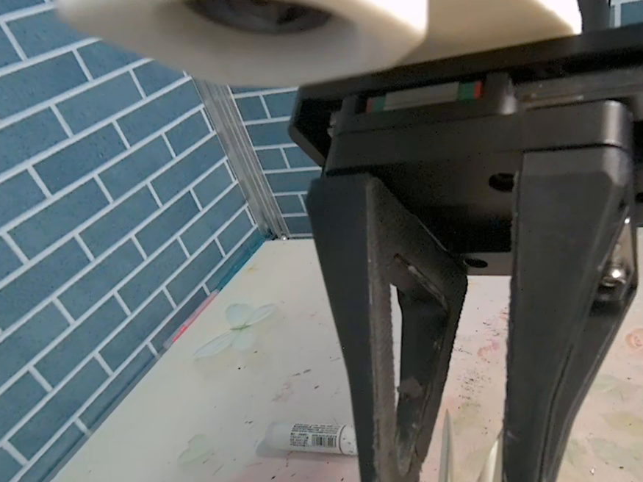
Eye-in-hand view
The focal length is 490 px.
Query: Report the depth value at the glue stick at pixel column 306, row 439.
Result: 48.5 cm
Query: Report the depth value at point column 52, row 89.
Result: 67.5 cm
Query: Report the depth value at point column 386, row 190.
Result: 12.6 cm
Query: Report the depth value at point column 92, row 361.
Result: 69.3 cm
